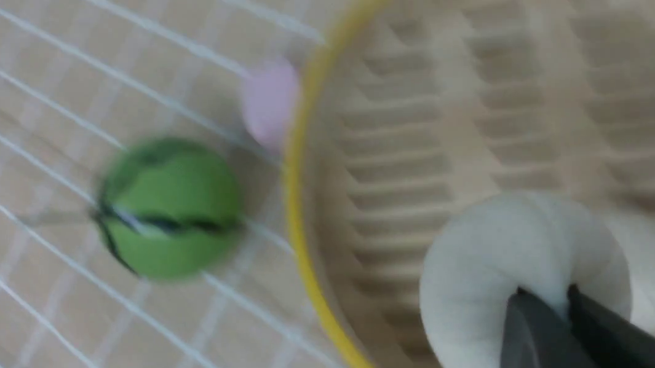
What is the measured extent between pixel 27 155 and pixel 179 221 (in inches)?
7.38

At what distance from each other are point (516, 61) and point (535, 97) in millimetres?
22

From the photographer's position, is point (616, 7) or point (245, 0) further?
point (245, 0)

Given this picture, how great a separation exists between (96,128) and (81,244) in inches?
3.33

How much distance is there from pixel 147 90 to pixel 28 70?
4.33 inches

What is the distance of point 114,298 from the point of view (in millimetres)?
343

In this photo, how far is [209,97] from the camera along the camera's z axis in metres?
0.38

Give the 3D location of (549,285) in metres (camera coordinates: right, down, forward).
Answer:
(0.045, 0.021, 0.115)

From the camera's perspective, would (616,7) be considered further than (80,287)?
No

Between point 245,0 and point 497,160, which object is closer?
point 497,160

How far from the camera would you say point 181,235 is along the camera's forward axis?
28.1cm

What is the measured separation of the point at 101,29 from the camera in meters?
0.42

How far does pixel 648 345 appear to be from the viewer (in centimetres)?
9.4

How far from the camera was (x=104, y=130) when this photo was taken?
39.0 cm

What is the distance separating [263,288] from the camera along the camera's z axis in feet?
1.06

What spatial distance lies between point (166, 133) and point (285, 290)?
0.458ft

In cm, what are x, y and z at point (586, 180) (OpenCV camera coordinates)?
(12.5, -0.2, 27.4)

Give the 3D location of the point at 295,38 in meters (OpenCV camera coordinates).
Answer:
(-0.022, -0.098, 0.378)

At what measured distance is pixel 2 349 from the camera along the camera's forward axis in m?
0.35

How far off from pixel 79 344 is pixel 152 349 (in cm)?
5.0

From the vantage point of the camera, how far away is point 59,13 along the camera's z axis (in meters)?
0.44
